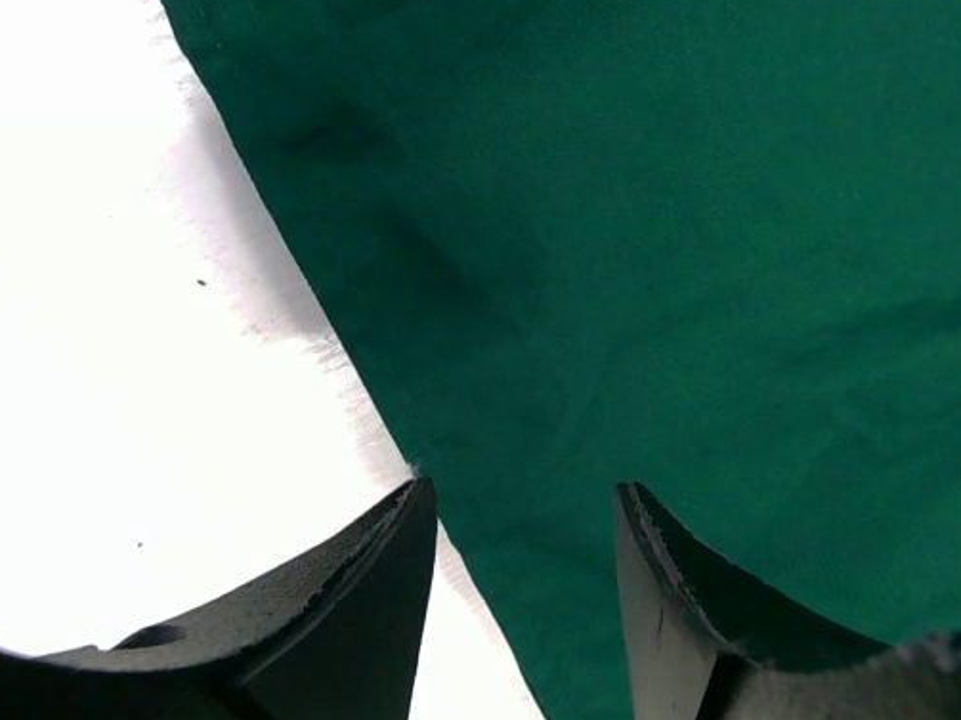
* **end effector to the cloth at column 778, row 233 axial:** 8 cm
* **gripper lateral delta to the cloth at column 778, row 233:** Right 6 cm
